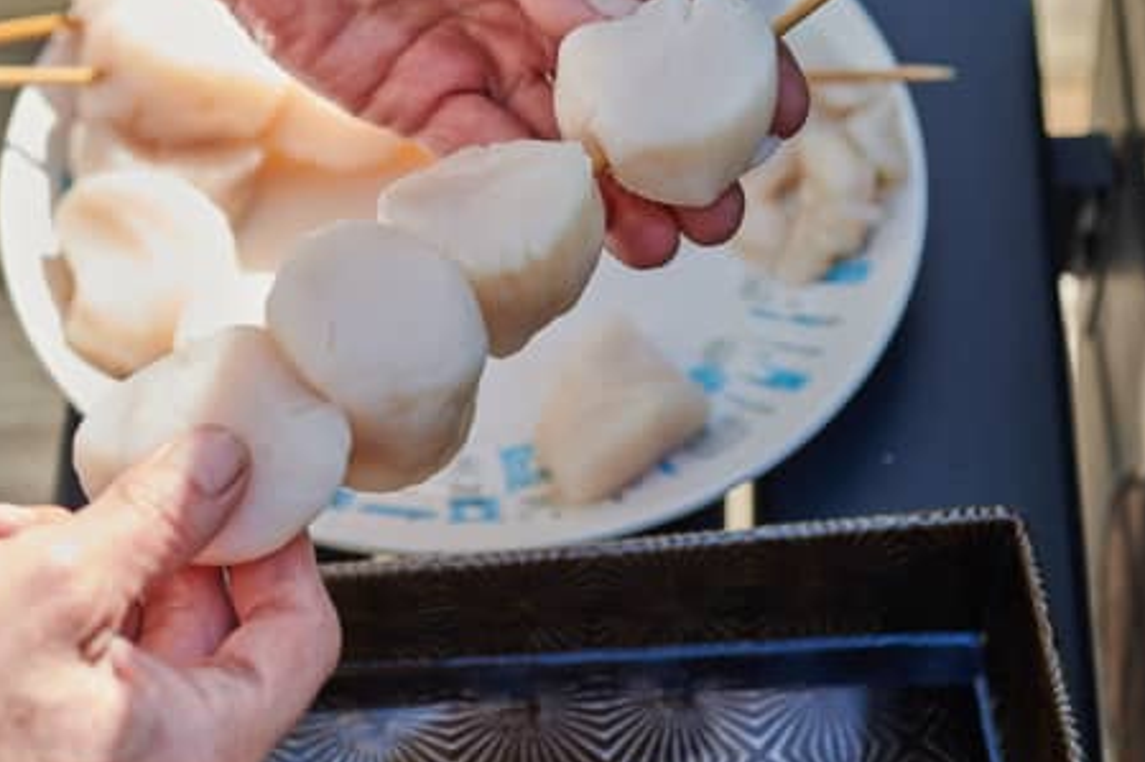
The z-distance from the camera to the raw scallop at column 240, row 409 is 24.4in.
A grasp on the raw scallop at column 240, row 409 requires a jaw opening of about 1.9in.
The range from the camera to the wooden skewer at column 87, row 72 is 31.8in.
